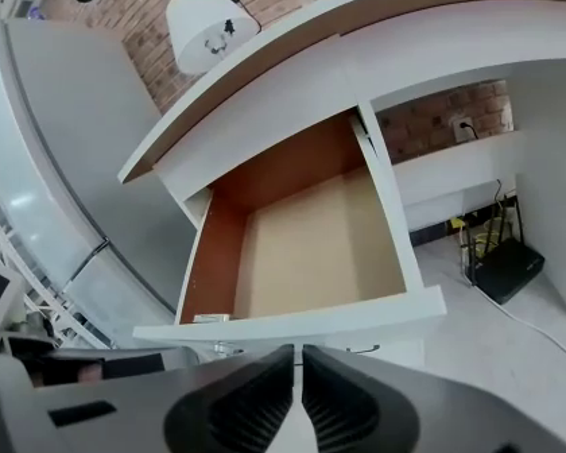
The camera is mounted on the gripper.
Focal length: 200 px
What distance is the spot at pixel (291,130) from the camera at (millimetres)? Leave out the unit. 229
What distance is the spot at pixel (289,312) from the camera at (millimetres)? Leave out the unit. 274
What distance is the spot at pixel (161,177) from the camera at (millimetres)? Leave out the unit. 318
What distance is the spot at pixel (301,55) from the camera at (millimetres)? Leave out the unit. 182
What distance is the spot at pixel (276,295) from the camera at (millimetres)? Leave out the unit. 301
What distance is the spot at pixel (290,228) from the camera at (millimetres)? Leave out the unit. 364
